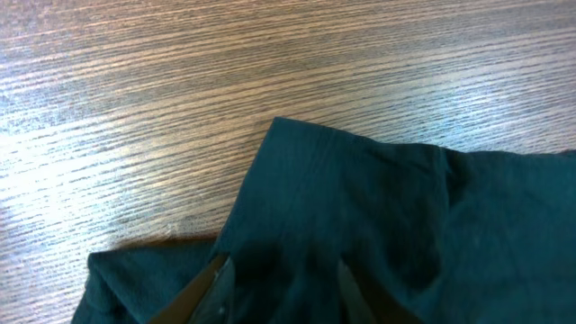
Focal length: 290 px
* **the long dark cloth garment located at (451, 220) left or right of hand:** right
